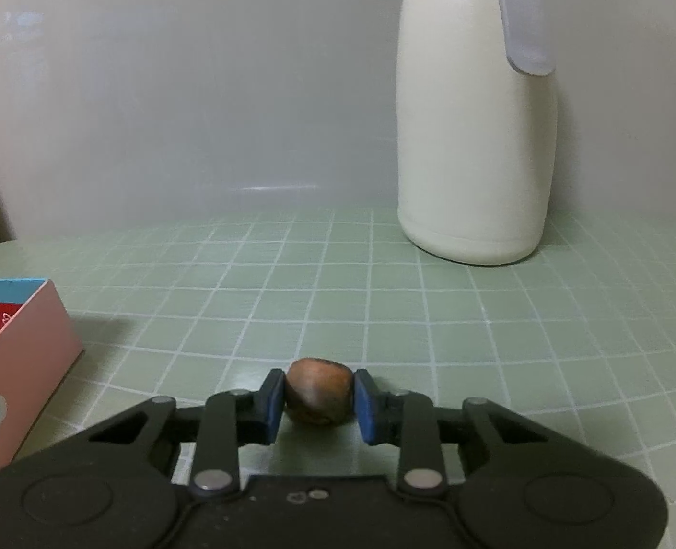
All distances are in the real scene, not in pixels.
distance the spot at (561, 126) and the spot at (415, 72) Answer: 19.8 cm
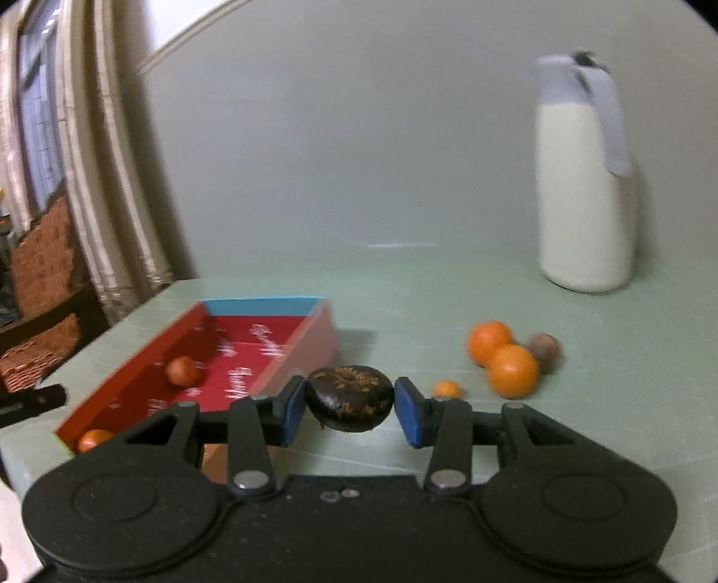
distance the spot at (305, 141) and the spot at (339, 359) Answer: 36.0 cm
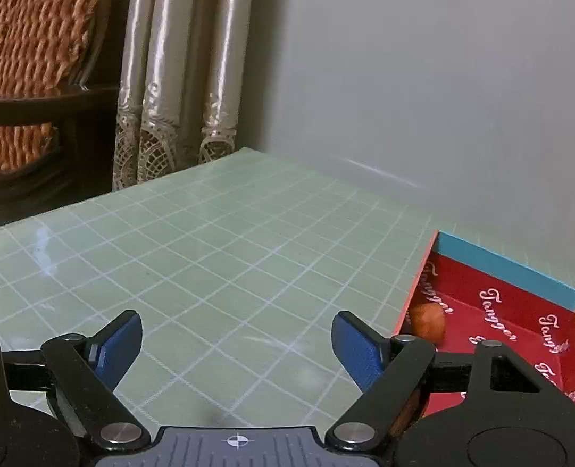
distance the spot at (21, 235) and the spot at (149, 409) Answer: 20.6 cm
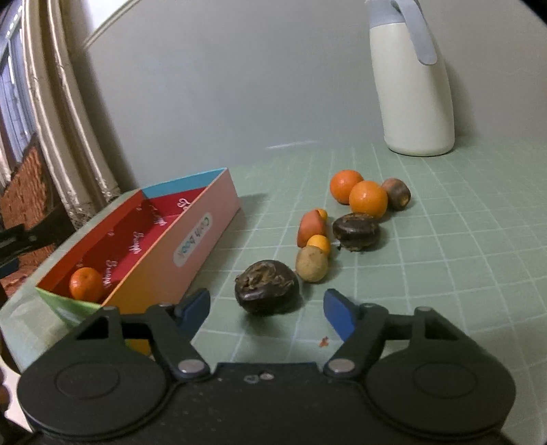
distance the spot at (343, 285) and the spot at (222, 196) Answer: 17.8 cm
